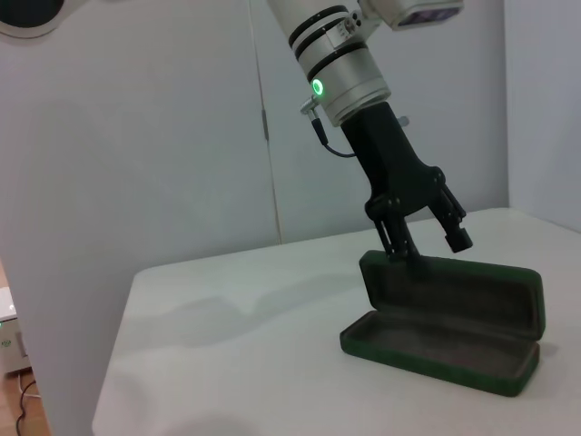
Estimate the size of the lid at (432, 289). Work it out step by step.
Actual size ~ 16.5 cm
Edges: (365, 280), (544, 306)
Apparent size = sqrt((544 - 365)**2 + (306 - 280)**2) = 181 px
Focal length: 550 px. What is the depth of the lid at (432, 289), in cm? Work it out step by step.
Depth = focal length * actual size / apparent size = 550 * 16.5 / 181 = 50.1 cm
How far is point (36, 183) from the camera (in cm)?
75.4
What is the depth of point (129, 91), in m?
0.745
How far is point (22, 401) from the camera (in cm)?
174.7
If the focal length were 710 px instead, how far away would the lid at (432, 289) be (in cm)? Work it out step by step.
Depth = focal length * actual size / apparent size = 710 * 16.5 / 181 = 64.7 cm
